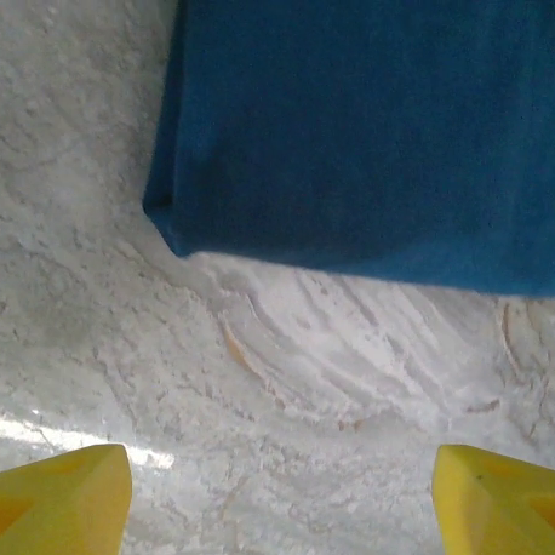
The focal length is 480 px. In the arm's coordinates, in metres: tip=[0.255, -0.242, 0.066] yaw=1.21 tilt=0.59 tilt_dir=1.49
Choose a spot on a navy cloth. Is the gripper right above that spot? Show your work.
Navy cloth: at (435, 142)
Going straight down, the gripper lands at: (183, 371)
Offset right in the image ≈ 0.081 m
Offset up in the image ≈ 0.062 m
Image right, in the arm's axes = (cos(yaw), sin(yaw)) = (cos(1.21), sin(1.21)) = (0.353, 0.936)
Image up, in the arm's axes = (-sin(yaw), cos(yaw)) = (-0.936, 0.353)
Move = offset right · image right + offset up · image up = 0.081 · (0.353, 0.936) + 0.062 · (-0.936, 0.353) = (-0.029, 0.098) m
Goal = tip + move = (0.255, -0.242) + (-0.029, 0.098) = (0.226, -0.144) m
Length of the move = √((-0.029)² + 0.098²) = 0.102 m
Lined up (within 0.02 m)? 0.102 ≥ 0.02, so no
